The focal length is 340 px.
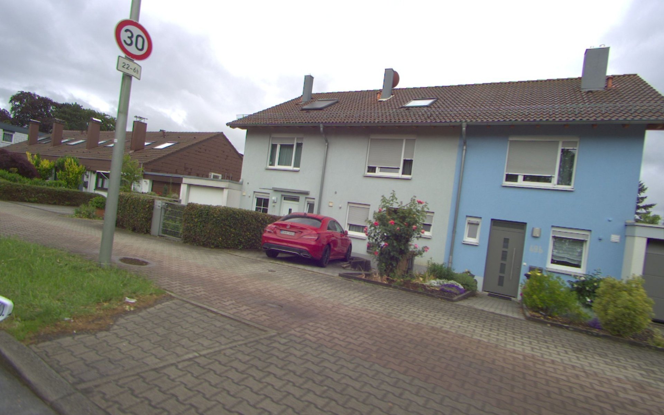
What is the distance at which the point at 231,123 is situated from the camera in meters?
16.3

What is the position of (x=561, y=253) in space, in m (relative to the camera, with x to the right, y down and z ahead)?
(7.18, 1.12, 10.75)

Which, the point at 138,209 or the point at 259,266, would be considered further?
the point at 138,209

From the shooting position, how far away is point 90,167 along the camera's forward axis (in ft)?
77.0

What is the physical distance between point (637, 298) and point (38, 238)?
11.4 m

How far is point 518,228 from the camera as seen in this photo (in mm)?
11188

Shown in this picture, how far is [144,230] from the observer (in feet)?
35.7

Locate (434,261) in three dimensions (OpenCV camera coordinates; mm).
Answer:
(3638, 1562, 12284)

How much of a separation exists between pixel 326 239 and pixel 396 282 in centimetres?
218

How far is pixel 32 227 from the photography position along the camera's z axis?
29.7 feet

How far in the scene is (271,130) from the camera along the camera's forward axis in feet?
53.0

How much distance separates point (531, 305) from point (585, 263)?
5.29 m

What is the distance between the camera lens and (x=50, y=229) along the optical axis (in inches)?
354

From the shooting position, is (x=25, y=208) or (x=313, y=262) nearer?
(x=313, y=262)

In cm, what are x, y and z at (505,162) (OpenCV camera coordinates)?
(572, -175, 1134)

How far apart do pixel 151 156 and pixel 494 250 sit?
20.4m

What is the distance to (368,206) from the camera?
1370 cm

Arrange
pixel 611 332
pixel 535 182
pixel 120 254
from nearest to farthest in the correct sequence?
pixel 611 332 → pixel 120 254 → pixel 535 182

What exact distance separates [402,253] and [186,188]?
524 inches

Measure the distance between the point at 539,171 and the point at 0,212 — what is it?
58.7 ft

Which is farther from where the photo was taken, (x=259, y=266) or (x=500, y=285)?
(x=500, y=285)

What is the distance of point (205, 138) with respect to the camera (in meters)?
24.4

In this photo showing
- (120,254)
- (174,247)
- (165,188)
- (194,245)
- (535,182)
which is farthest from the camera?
(165,188)
